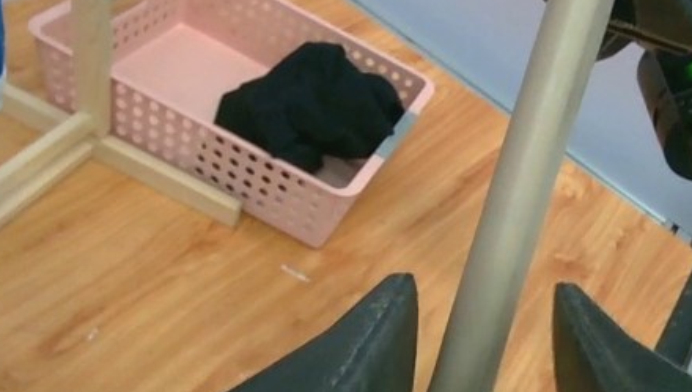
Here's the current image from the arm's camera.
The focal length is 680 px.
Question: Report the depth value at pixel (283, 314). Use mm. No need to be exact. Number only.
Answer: 558

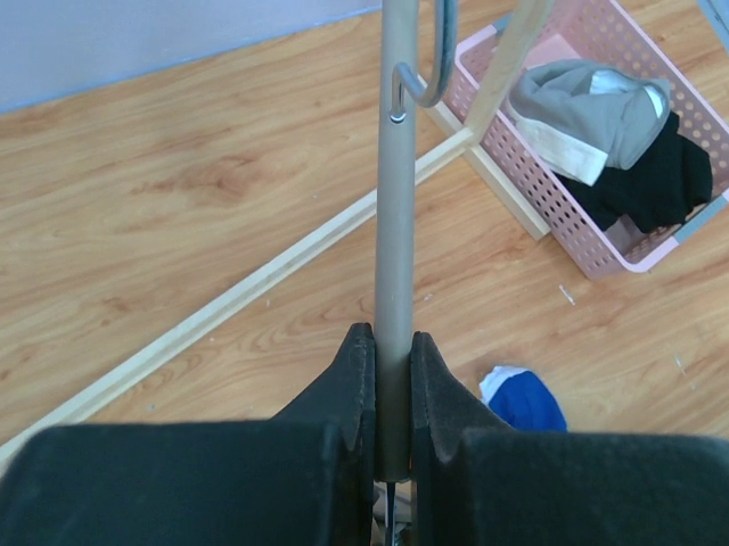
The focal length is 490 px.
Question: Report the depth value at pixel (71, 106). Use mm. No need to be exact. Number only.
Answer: 549

